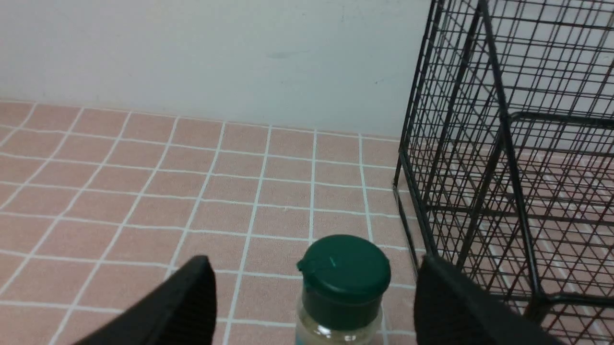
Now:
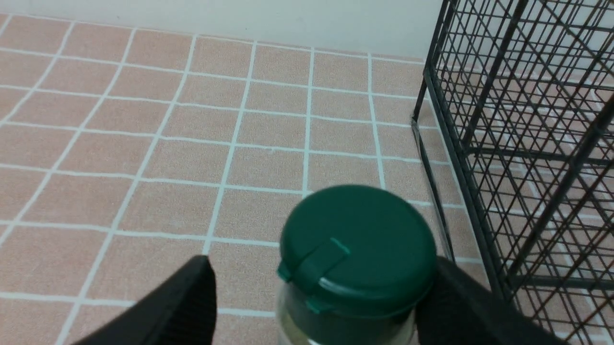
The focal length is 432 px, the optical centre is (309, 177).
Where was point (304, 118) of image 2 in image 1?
[309, 184]
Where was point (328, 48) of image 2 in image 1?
[328, 129]
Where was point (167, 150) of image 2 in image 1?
[207, 209]
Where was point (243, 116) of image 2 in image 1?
[263, 183]
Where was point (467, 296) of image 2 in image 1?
on the gripper
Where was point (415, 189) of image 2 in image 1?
[395, 238]
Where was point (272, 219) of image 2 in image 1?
[286, 259]
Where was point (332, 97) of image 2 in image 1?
[331, 168]
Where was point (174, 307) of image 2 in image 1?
on the gripper
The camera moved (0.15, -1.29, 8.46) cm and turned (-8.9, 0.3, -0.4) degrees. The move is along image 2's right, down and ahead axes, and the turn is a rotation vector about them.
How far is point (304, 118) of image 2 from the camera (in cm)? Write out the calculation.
Same point in image 1: (309, 184)
Lens distortion: small
Without the rotation = (309, 184) rotated by (8.9, -0.3, 0.4) degrees = (307, 116)
Disparity in x = 307 - 304 = 3 px, too small to triangulate
Estimated depth ≈ 31.0 cm
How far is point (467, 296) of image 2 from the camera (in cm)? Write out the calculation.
Same point in image 1: it moves with the camera, so can't triangulate
Estimated depth ≈ 9.1 cm
